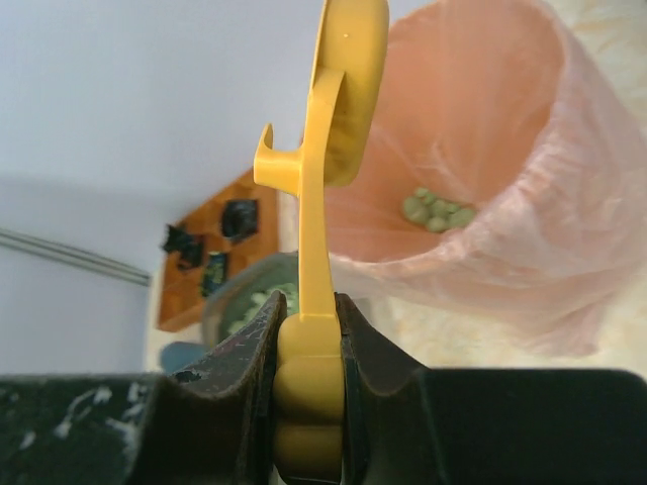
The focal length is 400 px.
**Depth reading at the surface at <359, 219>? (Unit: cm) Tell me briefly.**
I'd estimate 39 cm.

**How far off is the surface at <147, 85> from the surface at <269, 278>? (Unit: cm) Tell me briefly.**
~39 cm

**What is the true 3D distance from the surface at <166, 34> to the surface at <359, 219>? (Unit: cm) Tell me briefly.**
46 cm or so.

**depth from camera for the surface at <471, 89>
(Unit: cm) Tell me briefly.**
About 36 cm from the camera.

